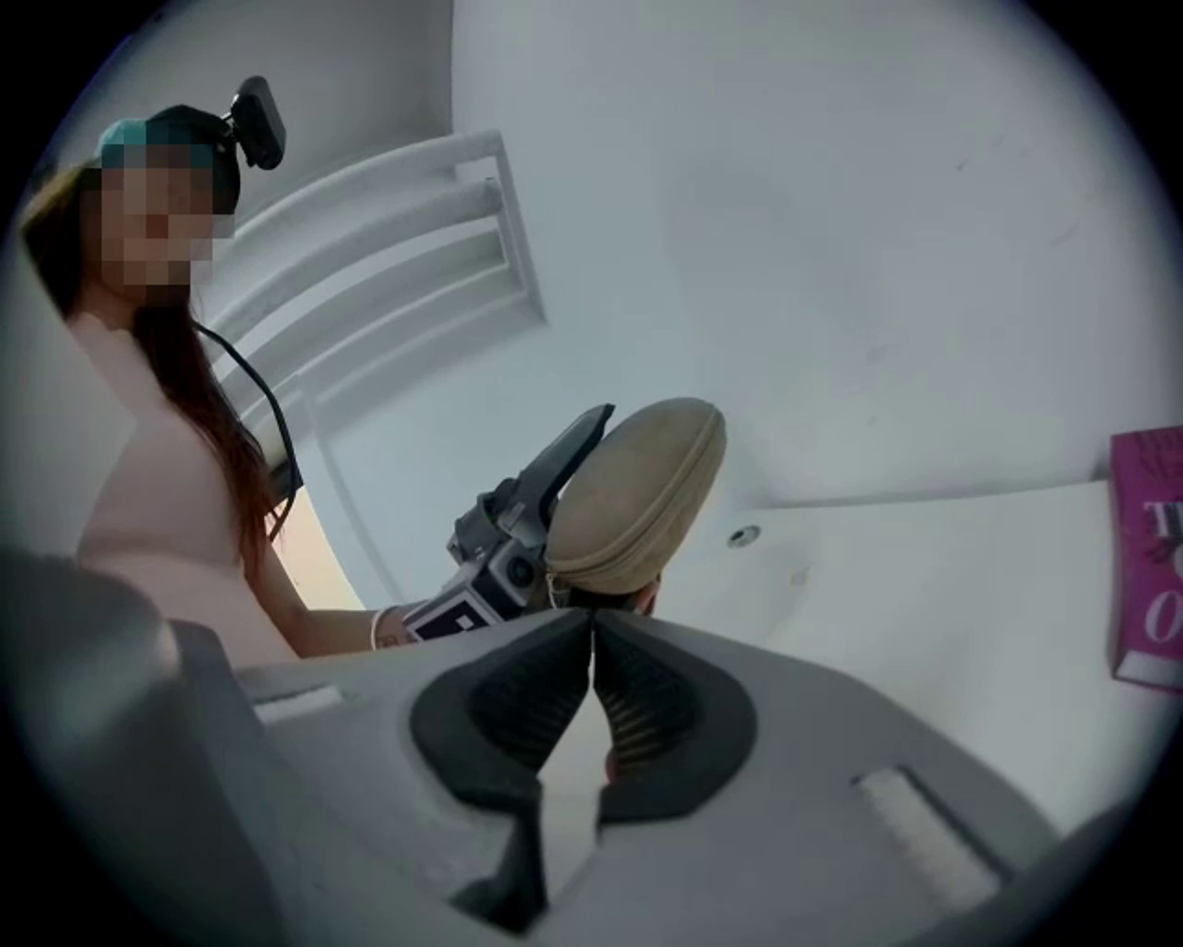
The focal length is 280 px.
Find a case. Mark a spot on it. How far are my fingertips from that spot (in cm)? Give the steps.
Where the fingertips would meet: pixel (575, 603), depth ≈ 10.7 cm
Case: pixel (640, 485), depth ≈ 13.1 cm
Ahead = object depth - fingertip depth = 13.1 - 10.7 = 2.4 cm
Right of the fingertips ≈ 2.9 cm
Down from the fingertips ≈ -4.7 cm
Straight-line distance = sqrt(ahead^2 + right^2 + down^2) = sqrt(2.4^2 + 2.9^2 + (-4.7)^2) = 6.0 cm
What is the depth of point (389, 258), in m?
0.736
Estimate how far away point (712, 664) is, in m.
0.069
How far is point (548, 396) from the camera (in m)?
0.986
